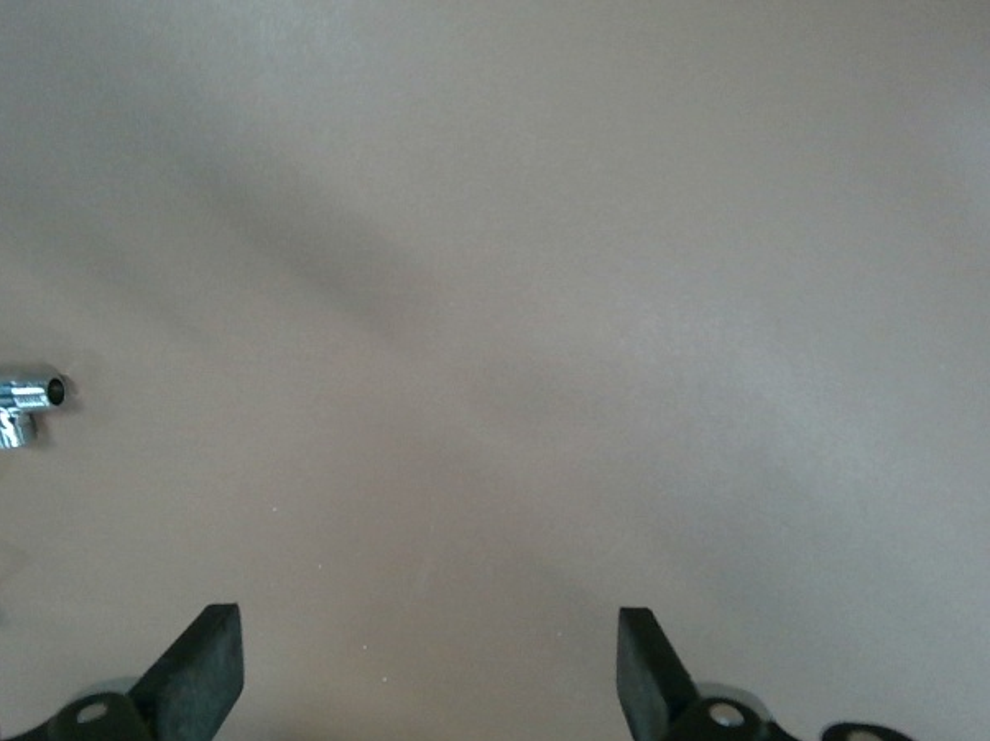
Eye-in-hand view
> Please state the horizontal and vertical adjustment that aligns the gripper's axis with the small chrome fitting at <2, 405>.
Left by 226 mm, then up by 47 mm.
> how far do the fingers have to go forward to get to the small chrome fitting at <2, 405>
159 mm.
